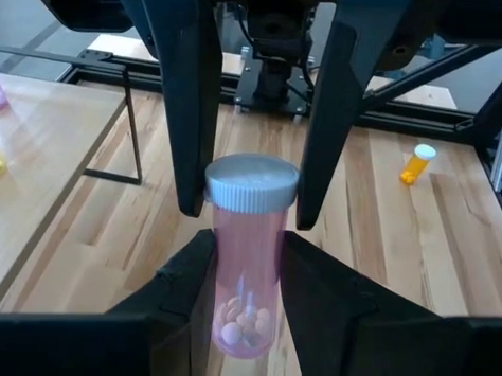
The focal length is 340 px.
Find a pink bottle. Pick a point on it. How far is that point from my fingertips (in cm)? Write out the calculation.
Where the fingertips would meet: pixel (253, 248), depth: about 11.0 cm
Pink bottle: pixel (253, 179), depth: about 9.5 cm
Ahead = object depth - fingertip depth = 9.5 - 11.0 = -1.5 cm
Right of the fingertips: about -0.1 cm
Down from the fingertips: about -2.2 cm
Distance = sqrt(ahead^2 + right^2 + down^2) = sqrt((-1.5)^2 + (-0.1)^2 + (-2.2)^2) = 2.7 cm
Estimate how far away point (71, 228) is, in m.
0.435
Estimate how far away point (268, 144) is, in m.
0.559
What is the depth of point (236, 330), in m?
0.105
